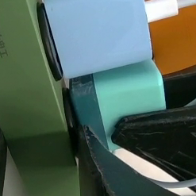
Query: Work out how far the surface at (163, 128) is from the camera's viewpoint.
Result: 148 mm
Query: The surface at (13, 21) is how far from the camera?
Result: 109 mm
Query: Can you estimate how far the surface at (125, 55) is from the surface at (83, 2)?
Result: 30 mm
